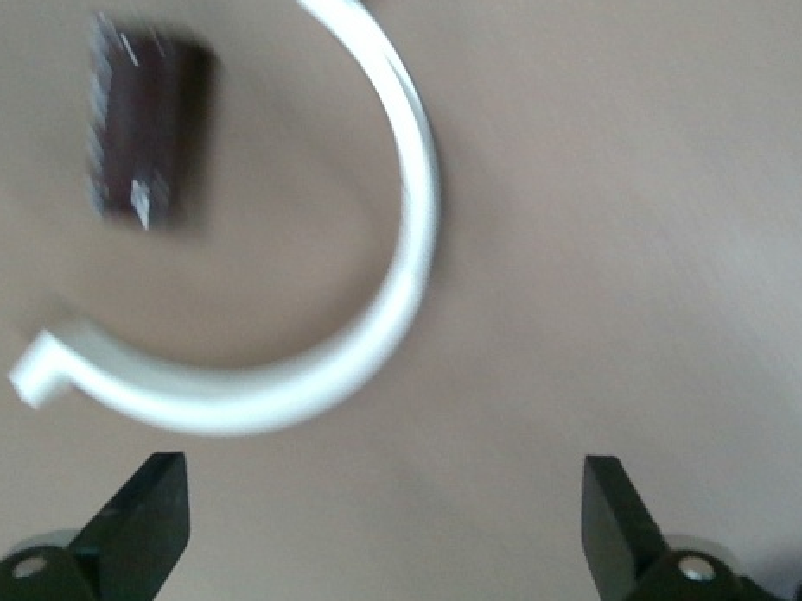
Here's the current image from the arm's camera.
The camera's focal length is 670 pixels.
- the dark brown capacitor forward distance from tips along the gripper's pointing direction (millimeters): 51
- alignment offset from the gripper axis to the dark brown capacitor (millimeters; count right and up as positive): [-75, 109]
